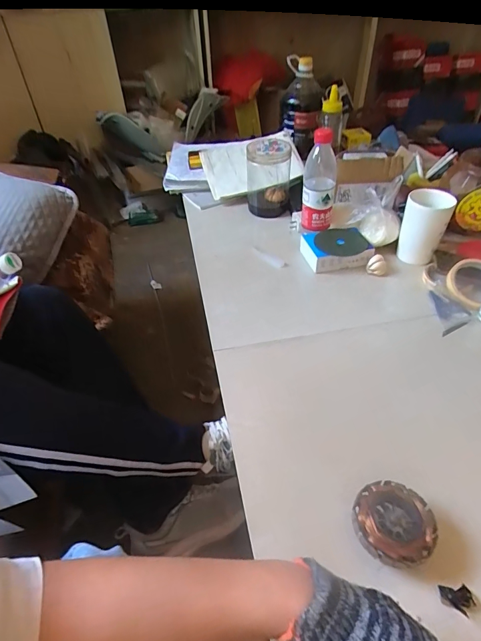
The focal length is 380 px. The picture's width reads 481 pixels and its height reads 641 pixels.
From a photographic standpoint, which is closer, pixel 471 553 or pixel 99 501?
pixel 471 553

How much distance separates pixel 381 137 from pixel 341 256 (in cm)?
43.9

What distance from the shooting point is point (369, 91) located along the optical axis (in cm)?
192.8

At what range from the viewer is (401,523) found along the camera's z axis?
370mm

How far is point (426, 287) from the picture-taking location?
0.67 m

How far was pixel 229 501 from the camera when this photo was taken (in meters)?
0.73

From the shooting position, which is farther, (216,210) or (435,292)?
(216,210)

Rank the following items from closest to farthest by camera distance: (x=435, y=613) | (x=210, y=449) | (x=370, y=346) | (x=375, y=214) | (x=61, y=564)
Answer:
(x=61, y=564) → (x=435, y=613) → (x=370, y=346) → (x=210, y=449) → (x=375, y=214)

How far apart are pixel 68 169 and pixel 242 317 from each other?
1.19m

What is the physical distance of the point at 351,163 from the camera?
0.78 metres

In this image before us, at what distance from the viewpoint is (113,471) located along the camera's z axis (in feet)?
1.80

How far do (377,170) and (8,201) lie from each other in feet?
2.48

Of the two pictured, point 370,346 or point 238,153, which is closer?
point 370,346

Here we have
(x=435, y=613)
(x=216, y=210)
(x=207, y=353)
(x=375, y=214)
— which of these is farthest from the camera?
(x=207, y=353)

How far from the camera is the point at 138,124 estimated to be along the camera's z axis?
131.5 centimetres

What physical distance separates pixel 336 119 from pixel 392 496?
88.7 centimetres

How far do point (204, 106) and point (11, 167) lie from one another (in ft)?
2.23

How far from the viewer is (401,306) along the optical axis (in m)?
0.65

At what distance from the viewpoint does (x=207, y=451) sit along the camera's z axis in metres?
0.65

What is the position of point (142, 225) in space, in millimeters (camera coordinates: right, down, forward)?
(-415, -403, 1614)

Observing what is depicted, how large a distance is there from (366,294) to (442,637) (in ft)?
1.57

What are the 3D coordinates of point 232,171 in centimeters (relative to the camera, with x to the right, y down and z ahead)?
(-2.1, -36.9, 94.5)

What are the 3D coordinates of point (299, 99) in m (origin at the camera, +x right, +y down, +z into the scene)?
(0.149, -0.557, 0.961)
